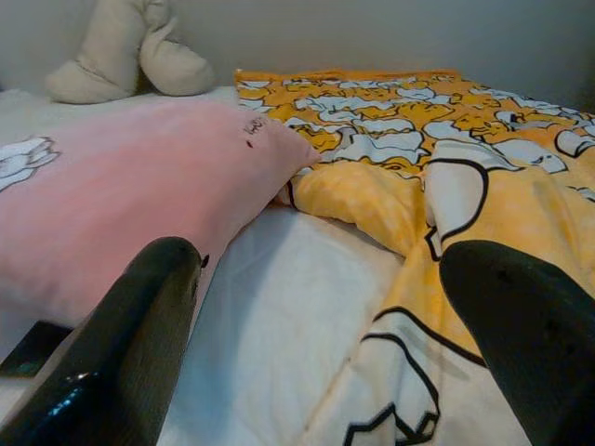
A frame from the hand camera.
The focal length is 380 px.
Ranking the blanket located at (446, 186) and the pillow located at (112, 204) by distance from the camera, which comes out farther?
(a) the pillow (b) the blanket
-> b
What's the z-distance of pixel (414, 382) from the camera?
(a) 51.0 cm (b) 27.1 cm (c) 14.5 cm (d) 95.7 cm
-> b
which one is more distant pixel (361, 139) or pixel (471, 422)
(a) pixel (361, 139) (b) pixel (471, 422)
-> a
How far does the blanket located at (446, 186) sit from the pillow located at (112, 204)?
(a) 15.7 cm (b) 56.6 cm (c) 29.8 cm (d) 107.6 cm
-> c
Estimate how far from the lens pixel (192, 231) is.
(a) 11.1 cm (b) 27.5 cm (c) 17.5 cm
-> b
